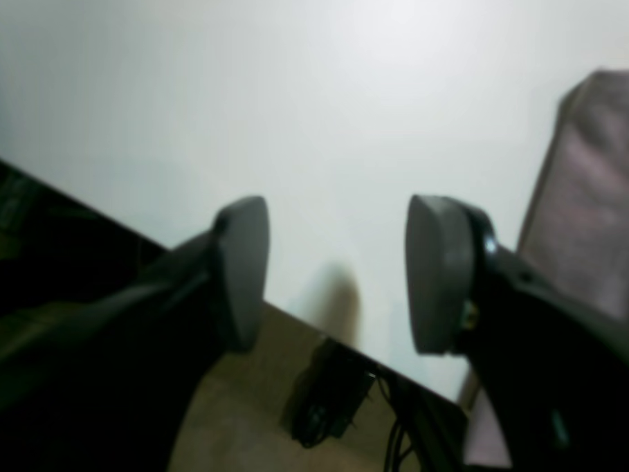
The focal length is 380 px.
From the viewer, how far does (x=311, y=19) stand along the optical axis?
15.3 centimetres

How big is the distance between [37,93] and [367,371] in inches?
34.25

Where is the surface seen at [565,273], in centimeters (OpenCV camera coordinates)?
(11.5, 1.7, 16.2)

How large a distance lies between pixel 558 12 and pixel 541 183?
72 millimetres

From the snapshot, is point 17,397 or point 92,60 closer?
point 17,397

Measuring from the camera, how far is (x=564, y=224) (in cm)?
16.2

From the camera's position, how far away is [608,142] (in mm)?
159

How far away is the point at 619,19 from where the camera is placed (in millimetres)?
152

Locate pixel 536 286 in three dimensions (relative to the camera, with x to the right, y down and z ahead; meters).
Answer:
(0.044, 0.010, 0.072)

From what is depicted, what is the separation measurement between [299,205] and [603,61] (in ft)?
0.481

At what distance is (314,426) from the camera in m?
0.929

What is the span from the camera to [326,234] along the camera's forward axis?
16.5 centimetres

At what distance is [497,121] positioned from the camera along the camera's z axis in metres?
0.158

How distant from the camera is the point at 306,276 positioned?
6.57 inches

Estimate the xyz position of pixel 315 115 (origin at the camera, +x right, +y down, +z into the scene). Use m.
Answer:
(0.001, -0.050, 0.158)

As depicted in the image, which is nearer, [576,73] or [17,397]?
[17,397]

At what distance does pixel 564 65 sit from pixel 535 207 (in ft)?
0.204

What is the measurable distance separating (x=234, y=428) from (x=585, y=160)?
1.042 metres

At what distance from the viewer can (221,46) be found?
0.509 ft

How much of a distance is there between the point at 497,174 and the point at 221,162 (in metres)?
0.119

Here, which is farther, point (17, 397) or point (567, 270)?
point (567, 270)
